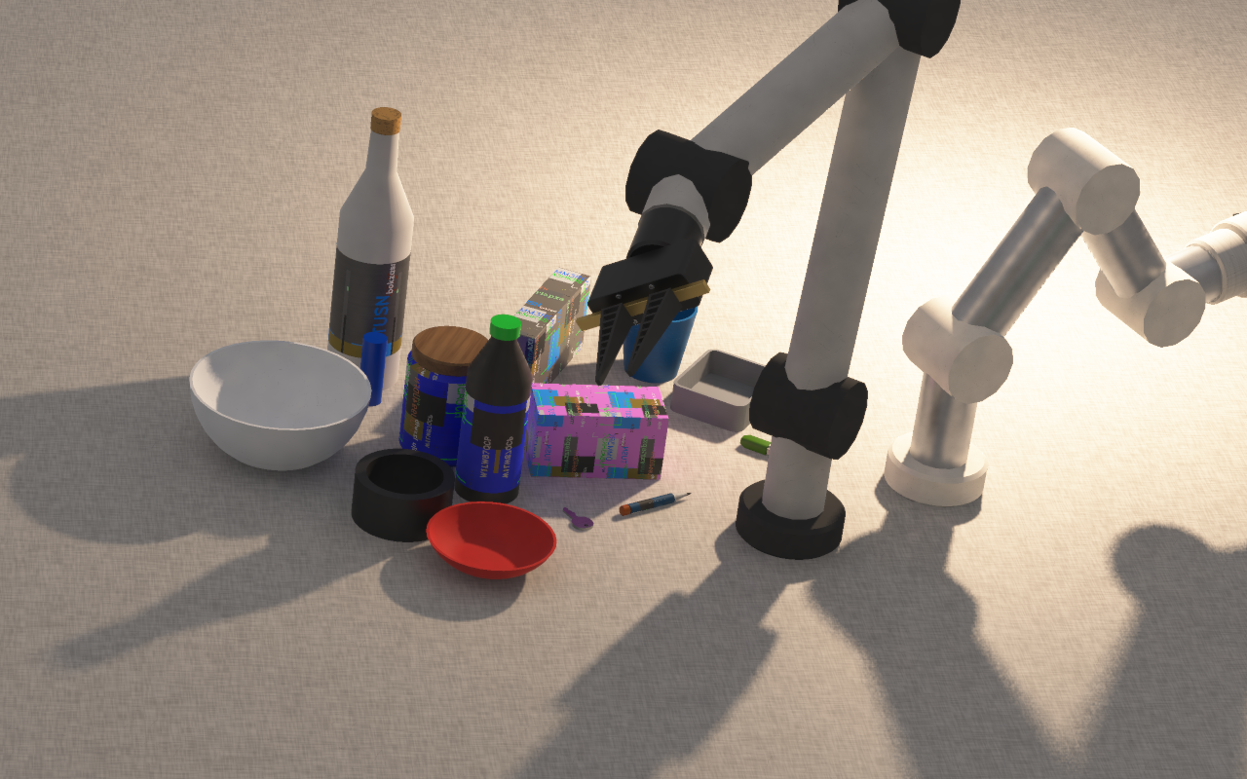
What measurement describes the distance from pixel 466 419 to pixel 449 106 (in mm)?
907

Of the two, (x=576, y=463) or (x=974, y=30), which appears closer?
(x=576, y=463)

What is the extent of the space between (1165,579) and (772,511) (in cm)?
40.2

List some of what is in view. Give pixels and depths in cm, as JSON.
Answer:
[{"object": "tray", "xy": [717, 389], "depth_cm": 409.2}, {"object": "bowl", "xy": [279, 402], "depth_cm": 392.7}]

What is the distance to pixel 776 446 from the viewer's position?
12.434ft

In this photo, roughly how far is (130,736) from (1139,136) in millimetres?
1848

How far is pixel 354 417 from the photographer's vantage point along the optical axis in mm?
3808

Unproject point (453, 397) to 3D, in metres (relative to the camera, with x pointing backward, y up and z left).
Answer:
(-3.847, -0.008, 0.169)

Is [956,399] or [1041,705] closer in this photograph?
[1041,705]

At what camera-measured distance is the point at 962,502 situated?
3938 mm

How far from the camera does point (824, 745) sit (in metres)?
3.536

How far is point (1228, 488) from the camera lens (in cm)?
404.2

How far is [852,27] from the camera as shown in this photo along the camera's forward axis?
11.783ft

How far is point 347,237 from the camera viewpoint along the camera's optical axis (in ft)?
12.896

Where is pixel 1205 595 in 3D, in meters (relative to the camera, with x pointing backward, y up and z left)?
(-3.847, -0.204, -0.577)

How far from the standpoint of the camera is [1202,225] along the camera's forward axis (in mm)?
4591

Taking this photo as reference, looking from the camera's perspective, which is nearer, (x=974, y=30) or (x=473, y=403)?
(x=473, y=403)

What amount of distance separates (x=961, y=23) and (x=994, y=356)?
1.247 m
